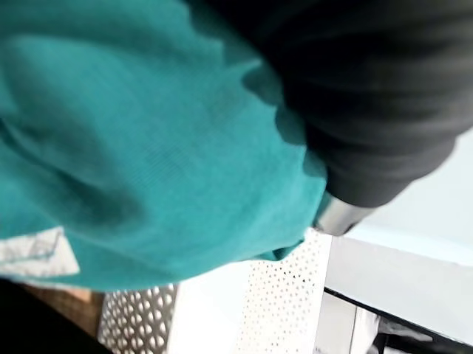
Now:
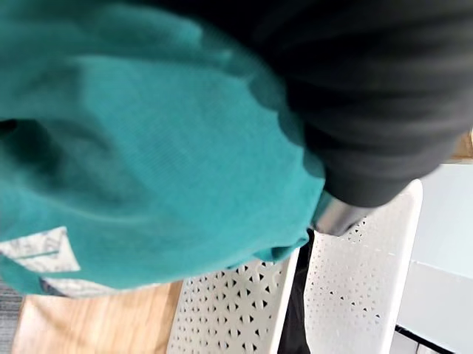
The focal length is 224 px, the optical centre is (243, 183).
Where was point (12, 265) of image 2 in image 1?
out of view
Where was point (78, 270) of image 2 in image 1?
on the gripper
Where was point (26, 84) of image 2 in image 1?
out of view
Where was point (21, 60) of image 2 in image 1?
out of view
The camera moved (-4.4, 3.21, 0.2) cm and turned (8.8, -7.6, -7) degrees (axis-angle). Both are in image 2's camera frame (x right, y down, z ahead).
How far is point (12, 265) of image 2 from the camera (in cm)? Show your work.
Match in image 1: out of view, so can't triangulate
Depth by eye ≈ 7.1 cm
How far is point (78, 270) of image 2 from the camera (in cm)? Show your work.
Match in image 1: it moves with the camera, so can't triangulate
Depth by eye ≈ 7.1 cm
